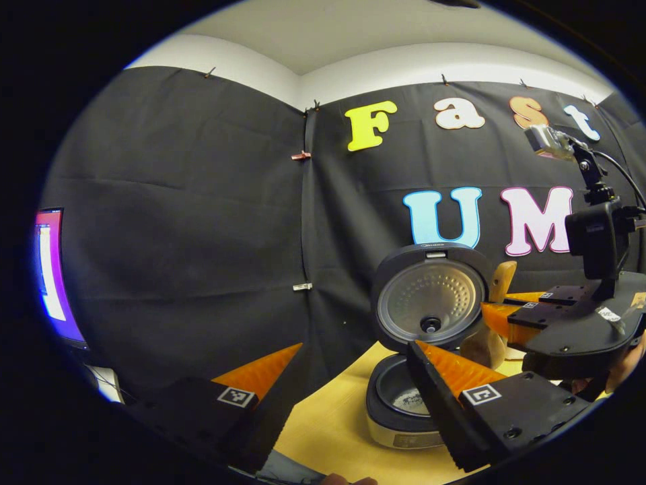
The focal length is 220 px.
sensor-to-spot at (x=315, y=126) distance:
1.087 metres
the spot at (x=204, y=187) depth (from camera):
0.684 metres
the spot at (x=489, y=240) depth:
0.664 metres
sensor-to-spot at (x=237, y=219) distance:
0.795 metres
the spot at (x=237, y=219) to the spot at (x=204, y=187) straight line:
0.199 metres
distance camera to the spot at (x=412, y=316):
0.381 metres
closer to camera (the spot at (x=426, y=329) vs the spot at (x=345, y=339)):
the spot at (x=426, y=329)
